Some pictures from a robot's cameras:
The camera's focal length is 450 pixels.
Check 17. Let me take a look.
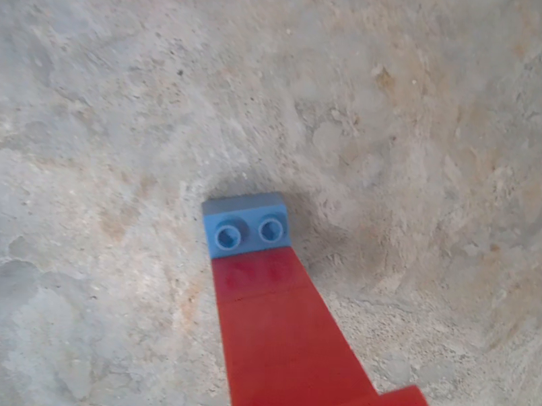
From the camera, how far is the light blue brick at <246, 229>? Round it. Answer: roughly 18 centimeters
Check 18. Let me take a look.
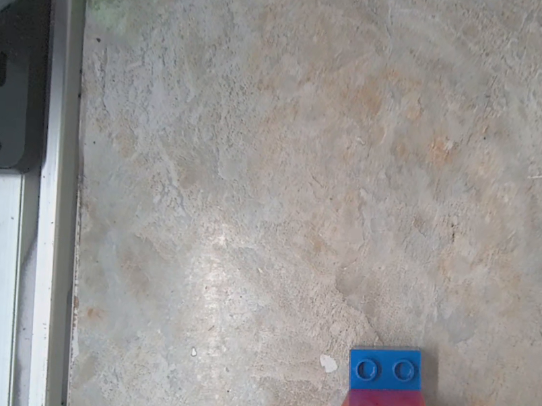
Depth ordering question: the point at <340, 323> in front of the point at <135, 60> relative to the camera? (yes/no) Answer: yes
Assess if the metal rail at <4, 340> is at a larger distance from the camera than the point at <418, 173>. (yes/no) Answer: yes
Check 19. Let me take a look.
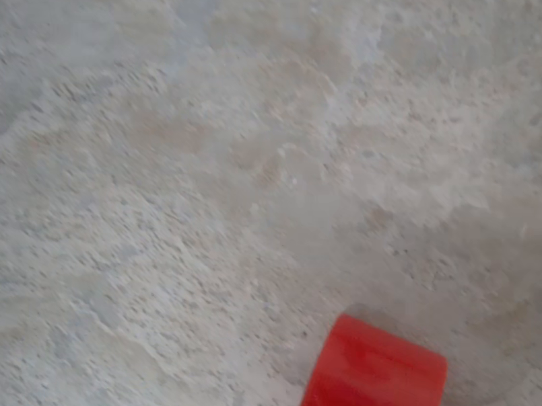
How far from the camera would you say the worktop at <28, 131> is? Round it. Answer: roughly 16 centimeters
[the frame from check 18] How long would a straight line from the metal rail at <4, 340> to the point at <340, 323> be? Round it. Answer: roughly 16 centimeters
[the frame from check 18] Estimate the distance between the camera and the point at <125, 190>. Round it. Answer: roughly 24 centimeters
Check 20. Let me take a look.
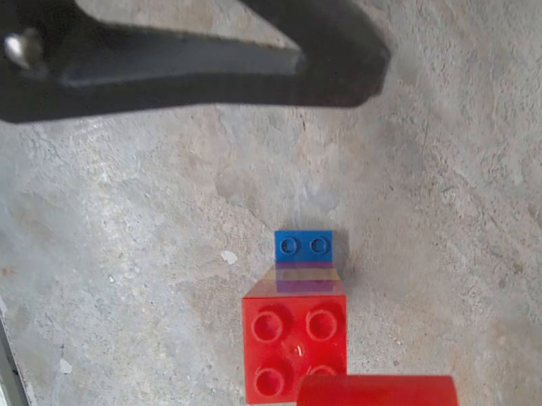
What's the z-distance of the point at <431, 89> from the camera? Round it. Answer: roughly 27 centimeters
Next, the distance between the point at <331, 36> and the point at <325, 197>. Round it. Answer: roughly 19 centimeters
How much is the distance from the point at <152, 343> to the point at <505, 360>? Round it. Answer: roughly 22 centimeters
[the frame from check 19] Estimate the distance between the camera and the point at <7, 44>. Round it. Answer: roughly 16 centimeters
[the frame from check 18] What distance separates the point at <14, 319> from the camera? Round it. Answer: roughly 25 centimeters
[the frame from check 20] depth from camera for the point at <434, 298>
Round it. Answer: roughly 26 centimeters
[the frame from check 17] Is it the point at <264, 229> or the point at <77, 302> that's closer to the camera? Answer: the point at <264, 229>
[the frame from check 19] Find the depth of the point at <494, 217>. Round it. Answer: roughly 12 centimeters
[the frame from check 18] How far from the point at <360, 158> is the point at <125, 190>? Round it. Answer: roughly 11 centimeters
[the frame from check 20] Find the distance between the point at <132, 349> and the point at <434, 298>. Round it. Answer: roughly 18 centimeters
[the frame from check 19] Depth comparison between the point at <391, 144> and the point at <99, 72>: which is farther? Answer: the point at <99, 72>
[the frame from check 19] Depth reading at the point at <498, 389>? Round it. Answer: roughly 11 centimeters
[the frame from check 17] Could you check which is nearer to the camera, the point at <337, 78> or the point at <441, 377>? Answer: the point at <337, 78>
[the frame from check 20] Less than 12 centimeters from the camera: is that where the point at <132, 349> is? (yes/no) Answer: no
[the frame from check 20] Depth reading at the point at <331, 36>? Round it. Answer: roughly 9 centimeters
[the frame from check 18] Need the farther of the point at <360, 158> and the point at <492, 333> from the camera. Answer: the point at <360, 158>
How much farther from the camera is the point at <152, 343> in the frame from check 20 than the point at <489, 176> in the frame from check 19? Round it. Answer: 16 centimeters
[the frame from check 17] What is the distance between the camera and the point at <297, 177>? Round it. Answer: roughly 20 centimeters
